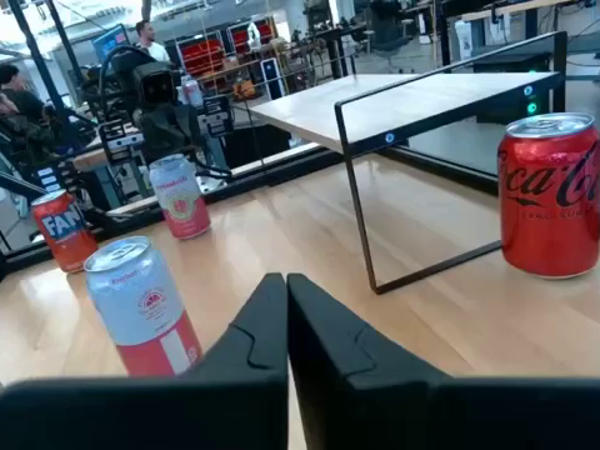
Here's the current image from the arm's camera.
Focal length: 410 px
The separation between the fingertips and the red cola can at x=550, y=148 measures 27.5 cm.
